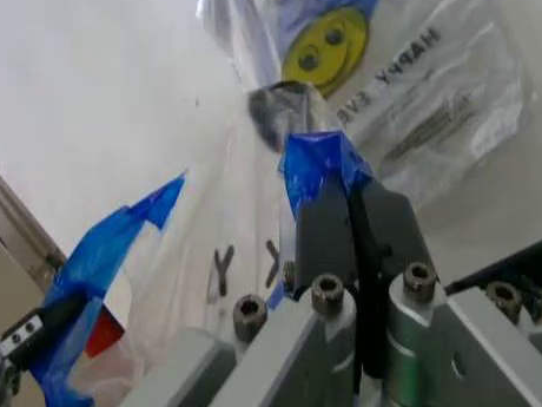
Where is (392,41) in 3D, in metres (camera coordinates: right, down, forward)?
(0.133, -0.131, 0.397)

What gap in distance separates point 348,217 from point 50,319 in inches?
12.03

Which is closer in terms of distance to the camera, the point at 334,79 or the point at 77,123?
the point at 334,79

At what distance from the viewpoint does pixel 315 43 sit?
414 mm

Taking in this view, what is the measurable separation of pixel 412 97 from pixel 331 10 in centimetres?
11.4

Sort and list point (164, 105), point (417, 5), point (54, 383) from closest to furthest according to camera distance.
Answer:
point (54, 383) → point (417, 5) → point (164, 105)

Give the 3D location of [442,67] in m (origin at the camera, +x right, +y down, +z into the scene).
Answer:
(0.186, -0.110, 0.392)

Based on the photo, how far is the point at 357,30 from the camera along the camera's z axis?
0.40 m

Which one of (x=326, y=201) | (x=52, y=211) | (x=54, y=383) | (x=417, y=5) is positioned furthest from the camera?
(x=52, y=211)

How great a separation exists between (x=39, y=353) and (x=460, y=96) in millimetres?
434

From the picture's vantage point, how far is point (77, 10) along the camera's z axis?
619mm

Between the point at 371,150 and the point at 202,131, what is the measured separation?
303mm

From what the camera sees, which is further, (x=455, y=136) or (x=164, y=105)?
(x=164, y=105)

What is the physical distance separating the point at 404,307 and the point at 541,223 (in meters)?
0.49

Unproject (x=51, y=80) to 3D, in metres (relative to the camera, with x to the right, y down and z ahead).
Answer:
(-0.388, -0.164, 0.706)

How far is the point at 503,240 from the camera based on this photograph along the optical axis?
486 millimetres

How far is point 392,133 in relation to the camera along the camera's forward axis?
1.352 ft

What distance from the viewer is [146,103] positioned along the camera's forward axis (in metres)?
0.64

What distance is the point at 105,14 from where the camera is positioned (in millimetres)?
602

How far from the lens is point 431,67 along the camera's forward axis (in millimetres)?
394

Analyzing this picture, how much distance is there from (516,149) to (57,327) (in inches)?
19.52

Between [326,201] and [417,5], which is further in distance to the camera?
[417,5]

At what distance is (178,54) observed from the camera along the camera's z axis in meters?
0.58
